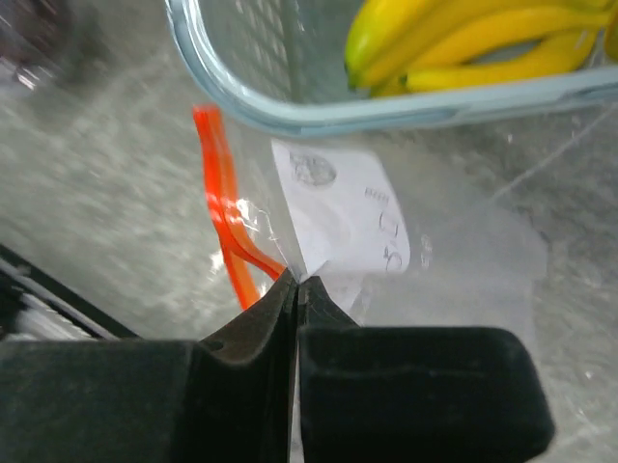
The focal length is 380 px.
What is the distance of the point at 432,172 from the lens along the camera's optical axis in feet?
1.10

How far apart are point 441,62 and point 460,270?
17.6 cm

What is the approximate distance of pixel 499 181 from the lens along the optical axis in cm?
32.9

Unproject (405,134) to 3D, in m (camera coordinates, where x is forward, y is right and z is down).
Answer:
(0.333, 0.078, -0.083)

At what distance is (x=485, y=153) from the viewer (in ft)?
1.07

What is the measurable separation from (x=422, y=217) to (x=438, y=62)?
0.13 m

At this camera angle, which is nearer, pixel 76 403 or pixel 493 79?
pixel 76 403

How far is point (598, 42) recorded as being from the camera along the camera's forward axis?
1.002ft

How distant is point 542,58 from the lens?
279mm

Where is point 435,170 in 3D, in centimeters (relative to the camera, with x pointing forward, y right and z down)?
(33.4, 10.4, -5.2)

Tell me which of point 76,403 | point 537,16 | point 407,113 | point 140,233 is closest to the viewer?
point 76,403

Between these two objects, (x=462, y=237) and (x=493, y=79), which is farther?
(x=462, y=237)

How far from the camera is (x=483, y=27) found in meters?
0.27

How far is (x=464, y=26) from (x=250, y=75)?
159 mm

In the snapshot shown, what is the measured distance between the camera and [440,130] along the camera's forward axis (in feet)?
1.08

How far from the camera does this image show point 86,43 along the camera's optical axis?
35.5 cm

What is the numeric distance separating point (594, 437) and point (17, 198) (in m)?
0.60
